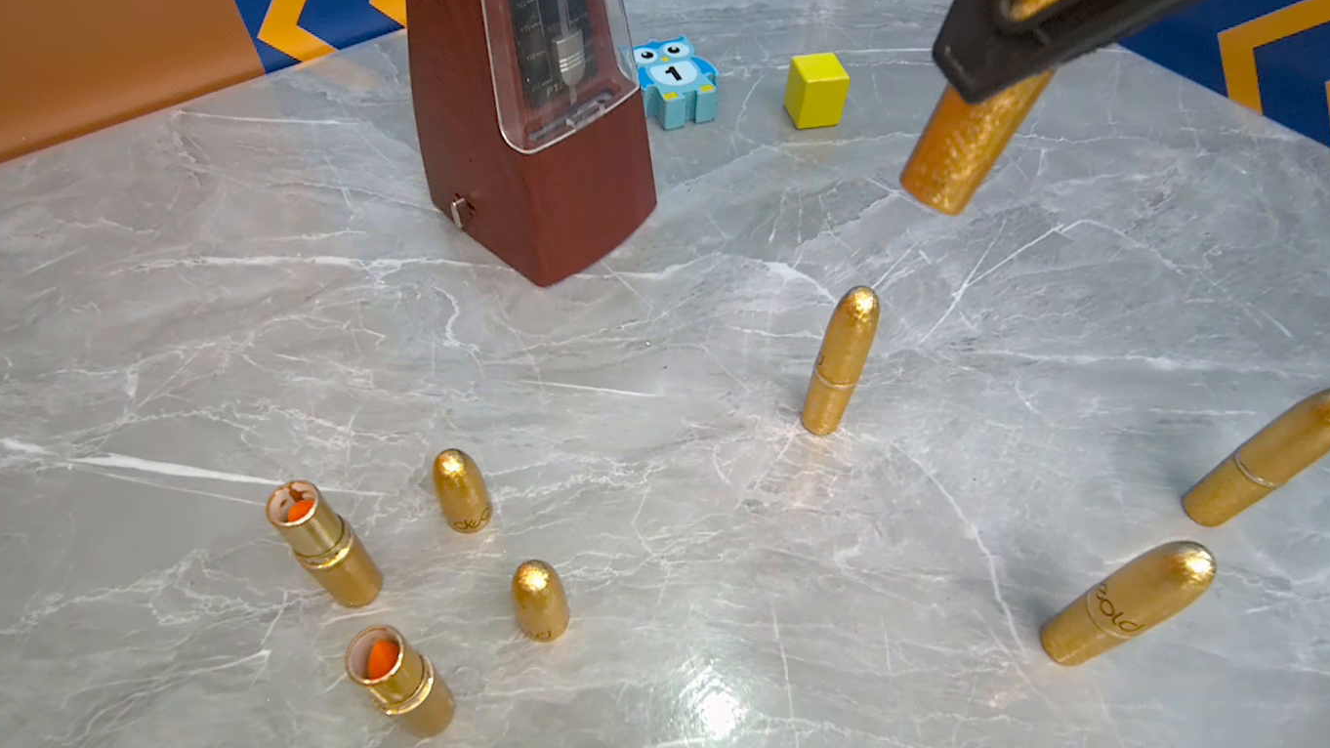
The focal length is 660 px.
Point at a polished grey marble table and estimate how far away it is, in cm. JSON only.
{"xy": [62, 404], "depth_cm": 29.5}
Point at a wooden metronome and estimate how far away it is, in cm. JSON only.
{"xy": [540, 169], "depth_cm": 30.3}
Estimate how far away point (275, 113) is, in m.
0.42
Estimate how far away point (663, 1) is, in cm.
51.4
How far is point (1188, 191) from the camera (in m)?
0.41
